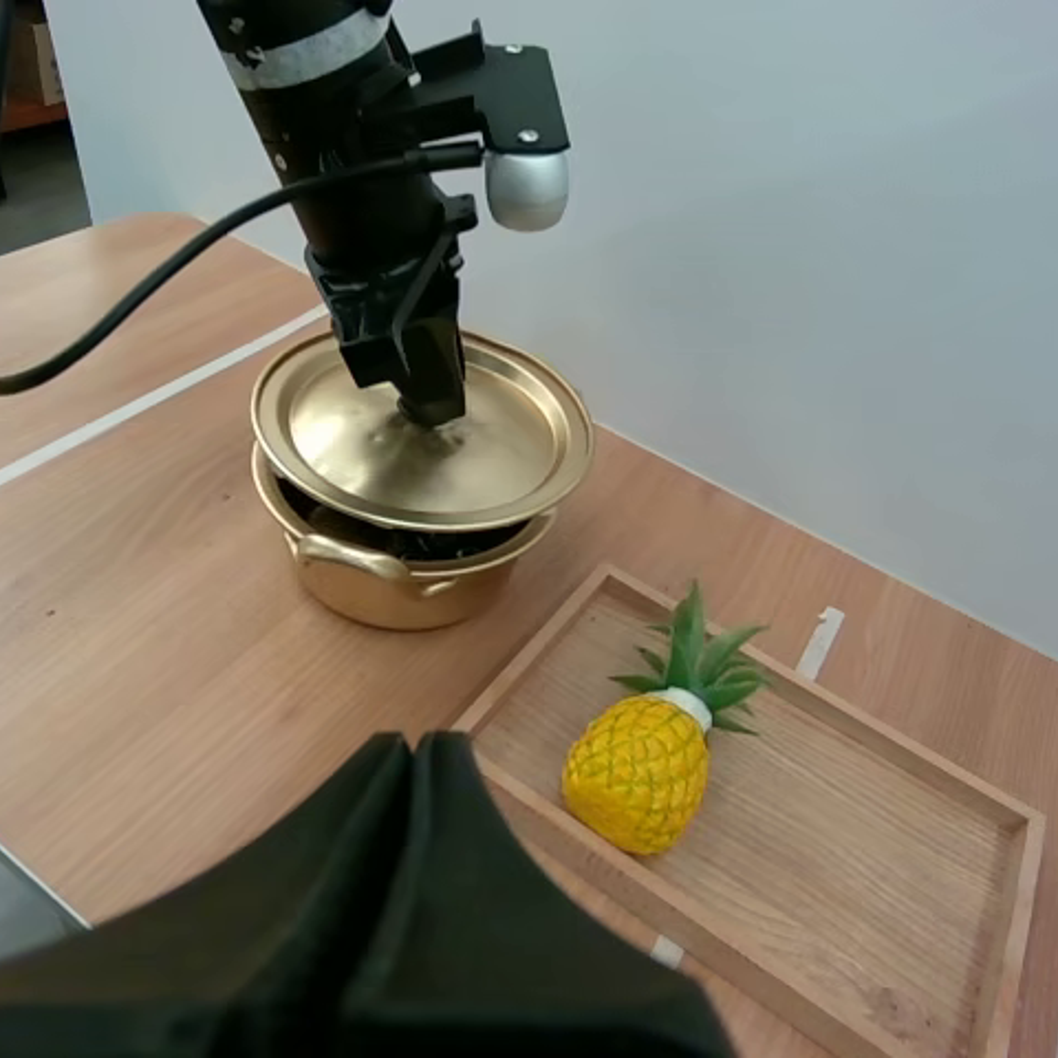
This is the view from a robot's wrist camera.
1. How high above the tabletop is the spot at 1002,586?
0.030 meters
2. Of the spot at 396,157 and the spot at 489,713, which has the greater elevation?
the spot at 396,157
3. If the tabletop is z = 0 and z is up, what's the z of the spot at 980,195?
0.235 meters
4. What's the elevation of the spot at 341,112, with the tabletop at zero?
0.260 meters
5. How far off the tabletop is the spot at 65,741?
0.000 meters
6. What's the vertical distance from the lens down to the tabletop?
0.365 meters
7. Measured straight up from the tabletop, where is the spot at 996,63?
0.290 meters
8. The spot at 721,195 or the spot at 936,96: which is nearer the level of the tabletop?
the spot at 721,195
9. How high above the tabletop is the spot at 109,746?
0.000 meters
